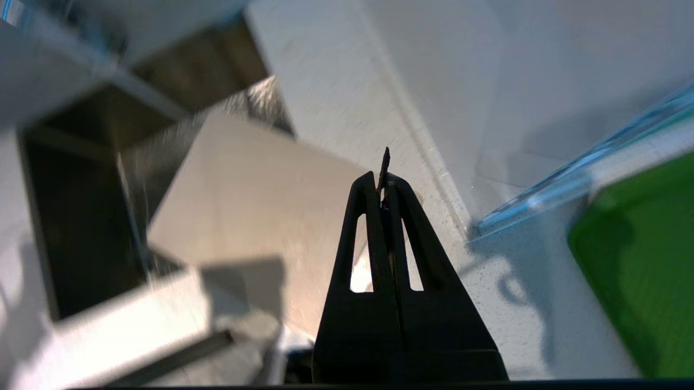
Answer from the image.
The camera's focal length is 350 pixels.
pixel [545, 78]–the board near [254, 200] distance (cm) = 47.2
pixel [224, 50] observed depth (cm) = 63.0
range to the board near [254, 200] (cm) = 56.2
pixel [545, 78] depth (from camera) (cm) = 49.3
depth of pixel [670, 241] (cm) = 42.5
